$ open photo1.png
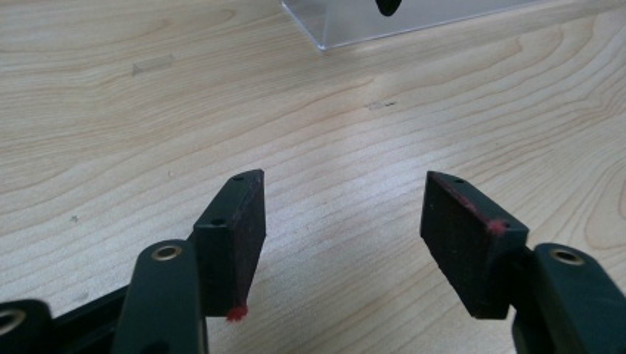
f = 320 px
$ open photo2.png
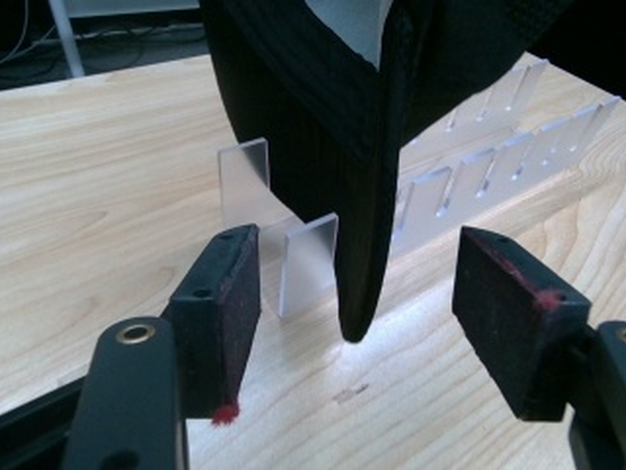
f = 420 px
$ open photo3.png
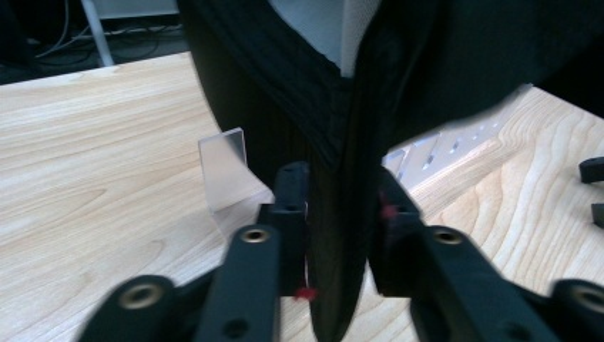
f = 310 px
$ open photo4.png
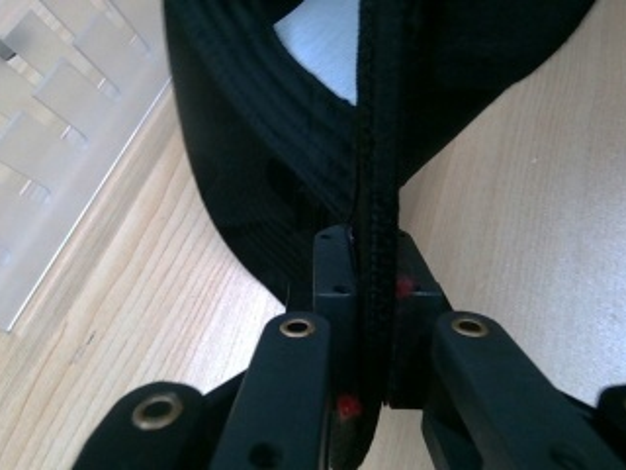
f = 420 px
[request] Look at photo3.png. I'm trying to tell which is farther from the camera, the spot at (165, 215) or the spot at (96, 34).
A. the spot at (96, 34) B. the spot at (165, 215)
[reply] A
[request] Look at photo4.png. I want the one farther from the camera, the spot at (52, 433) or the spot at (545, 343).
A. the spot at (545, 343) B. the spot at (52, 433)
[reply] B
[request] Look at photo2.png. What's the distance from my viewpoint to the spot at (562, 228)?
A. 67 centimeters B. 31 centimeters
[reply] B
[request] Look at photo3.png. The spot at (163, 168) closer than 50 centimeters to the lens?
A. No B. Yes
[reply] B
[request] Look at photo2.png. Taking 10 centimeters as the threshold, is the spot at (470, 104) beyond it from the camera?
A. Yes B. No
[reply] A
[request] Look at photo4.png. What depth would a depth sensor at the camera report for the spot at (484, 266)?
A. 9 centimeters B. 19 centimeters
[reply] B
